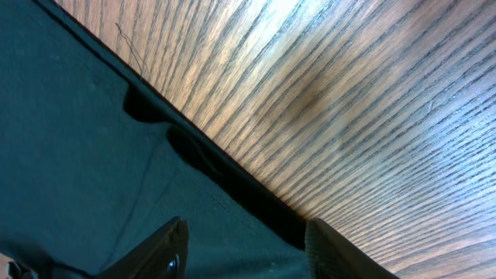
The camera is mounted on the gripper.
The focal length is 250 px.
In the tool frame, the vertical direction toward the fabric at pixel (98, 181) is down.
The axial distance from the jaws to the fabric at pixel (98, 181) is 4.6 inches.
